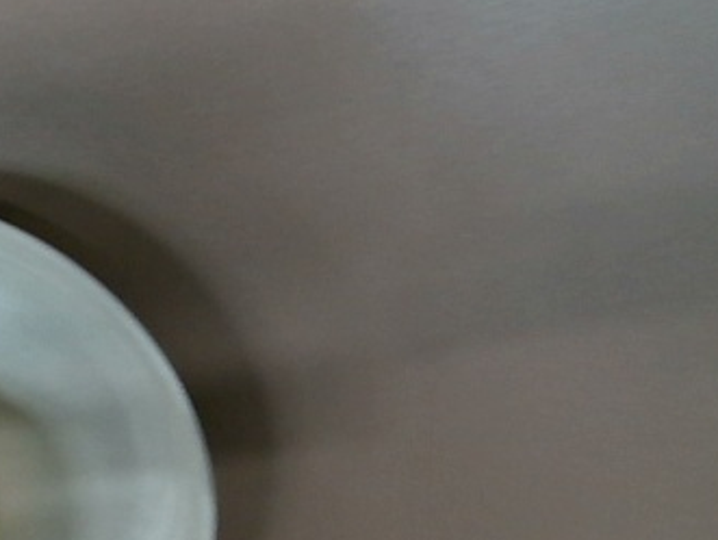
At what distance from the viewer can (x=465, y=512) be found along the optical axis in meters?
0.289

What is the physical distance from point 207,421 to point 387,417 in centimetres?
6.0

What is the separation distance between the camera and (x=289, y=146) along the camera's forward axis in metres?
0.252

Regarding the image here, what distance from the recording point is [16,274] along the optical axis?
0.248 meters

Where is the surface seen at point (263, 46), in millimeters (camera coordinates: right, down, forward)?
(-28, -64, 244)

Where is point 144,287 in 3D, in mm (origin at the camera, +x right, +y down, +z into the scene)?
(-69, 6, 264)

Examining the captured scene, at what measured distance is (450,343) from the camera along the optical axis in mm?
271

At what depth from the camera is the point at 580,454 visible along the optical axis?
28.3 cm

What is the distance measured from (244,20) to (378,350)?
4.28 inches

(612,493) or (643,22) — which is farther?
(612,493)

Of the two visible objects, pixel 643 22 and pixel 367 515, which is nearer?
pixel 643 22

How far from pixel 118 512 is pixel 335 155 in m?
0.141

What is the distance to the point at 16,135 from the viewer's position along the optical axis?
0.249 meters

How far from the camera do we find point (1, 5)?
0.780ft

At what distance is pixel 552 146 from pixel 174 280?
0.394ft

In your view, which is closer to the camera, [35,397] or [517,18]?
[517,18]

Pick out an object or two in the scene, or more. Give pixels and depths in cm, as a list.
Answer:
- pale pink-beige plate (77, 421): 26.7 cm

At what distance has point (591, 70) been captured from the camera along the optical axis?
24.9cm
